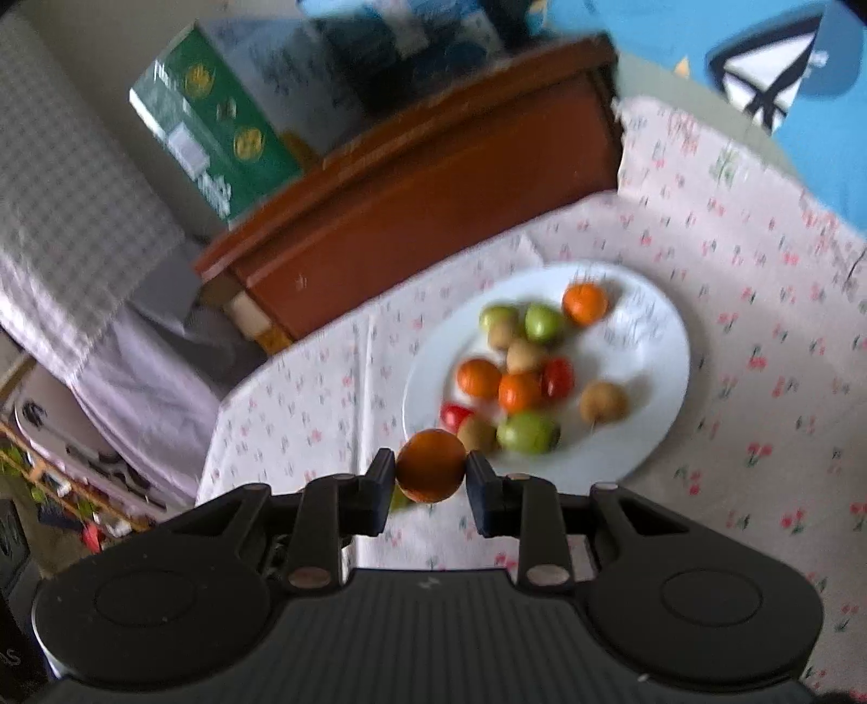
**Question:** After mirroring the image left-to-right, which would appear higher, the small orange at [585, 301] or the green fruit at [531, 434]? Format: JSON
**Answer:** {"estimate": "the small orange"}

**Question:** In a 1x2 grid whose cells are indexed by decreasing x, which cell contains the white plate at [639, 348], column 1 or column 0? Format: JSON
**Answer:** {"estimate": "column 0"}

